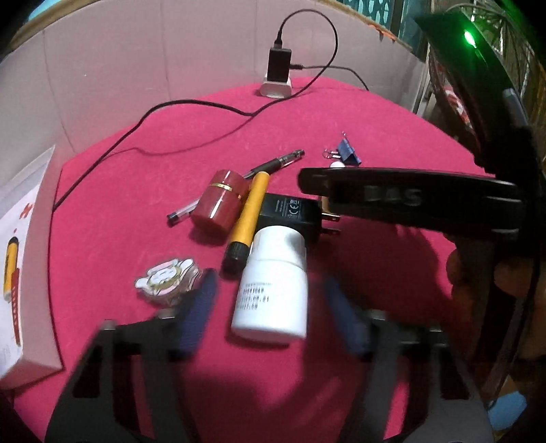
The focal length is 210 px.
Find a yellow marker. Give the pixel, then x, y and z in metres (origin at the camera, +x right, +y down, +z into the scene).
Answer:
(247, 218), at (-0.014, -0.003, 0.133)

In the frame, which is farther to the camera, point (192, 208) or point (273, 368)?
point (192, 208)

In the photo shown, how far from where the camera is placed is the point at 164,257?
0.136 metres

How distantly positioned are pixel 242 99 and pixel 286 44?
22.9 cm

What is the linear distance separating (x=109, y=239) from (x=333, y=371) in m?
0.192

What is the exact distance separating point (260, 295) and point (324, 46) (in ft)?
2.174

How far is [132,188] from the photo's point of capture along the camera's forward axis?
177 millimetres

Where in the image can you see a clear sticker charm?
[167, 278]

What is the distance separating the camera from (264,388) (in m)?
0.089

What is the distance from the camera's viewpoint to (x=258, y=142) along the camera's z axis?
23.0 centimetres

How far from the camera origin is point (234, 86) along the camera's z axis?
37.1 cm

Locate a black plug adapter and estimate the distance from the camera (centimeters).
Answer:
(290, 213), 13.8 centimeters

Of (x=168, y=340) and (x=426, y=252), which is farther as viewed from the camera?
(x=426, y=252)

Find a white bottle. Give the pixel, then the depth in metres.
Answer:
[273,290], 0.090 metres

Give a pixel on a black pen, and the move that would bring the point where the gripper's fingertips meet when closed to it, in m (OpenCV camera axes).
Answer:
(273, 162), offset (0.003, -0.092, 0.061)

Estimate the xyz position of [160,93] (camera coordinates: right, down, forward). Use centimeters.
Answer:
(-19.0, -22.4, 27.8)

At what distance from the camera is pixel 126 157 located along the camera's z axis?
0.210 metres

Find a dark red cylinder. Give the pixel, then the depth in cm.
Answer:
(220, 201), 13.3 cm

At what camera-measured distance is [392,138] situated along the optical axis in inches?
10.86

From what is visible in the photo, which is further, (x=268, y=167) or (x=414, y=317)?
(x=268, y=167)

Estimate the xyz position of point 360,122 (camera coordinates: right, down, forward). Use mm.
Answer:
(150, -168, 298)

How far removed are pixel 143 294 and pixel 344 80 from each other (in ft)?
2.694

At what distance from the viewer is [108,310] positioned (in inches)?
4.13
